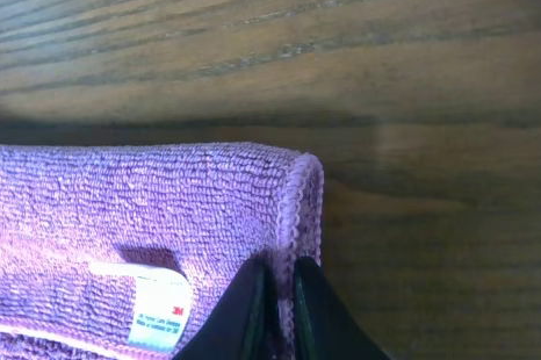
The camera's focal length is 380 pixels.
- How much more must the gripper move forward for its fingers to be level with the cloth at (23, 213)? Answer in mm. Tell me briefly.
- That'd be 34 mm.
- Which way should I jog the tool to line it up with the cloth at (23, 213), left or right? Tell me briefly.
- Should be left.
